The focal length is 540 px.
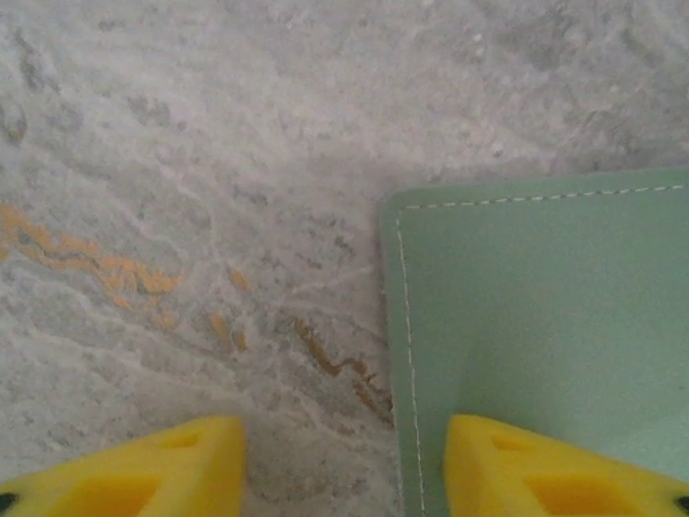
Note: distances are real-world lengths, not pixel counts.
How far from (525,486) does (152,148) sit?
77 millimetres

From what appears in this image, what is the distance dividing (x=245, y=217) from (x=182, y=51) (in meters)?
0.031

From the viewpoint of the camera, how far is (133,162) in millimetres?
91

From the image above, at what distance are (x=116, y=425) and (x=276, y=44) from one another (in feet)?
0.239

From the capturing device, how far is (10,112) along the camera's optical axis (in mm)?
89

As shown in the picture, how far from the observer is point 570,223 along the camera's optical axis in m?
0.095

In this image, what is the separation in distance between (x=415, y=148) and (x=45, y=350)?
0.243 feet

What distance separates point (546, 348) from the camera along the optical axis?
0.313 ft

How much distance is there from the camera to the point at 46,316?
0.092 metres

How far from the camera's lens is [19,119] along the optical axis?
90 mm

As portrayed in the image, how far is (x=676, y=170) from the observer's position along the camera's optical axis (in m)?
0.097

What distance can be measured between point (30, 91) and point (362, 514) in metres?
0.095

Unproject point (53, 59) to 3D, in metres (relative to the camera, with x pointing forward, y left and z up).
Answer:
(0.089, 0.050, 0.034)

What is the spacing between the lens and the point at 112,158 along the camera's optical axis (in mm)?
91

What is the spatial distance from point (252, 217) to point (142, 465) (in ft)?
0.140

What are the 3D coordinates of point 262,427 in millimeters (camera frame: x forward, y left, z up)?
(96, 15, -30)

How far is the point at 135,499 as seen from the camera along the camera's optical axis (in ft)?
0.237

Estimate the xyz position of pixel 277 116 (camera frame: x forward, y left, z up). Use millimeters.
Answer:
(92, 12, 25)
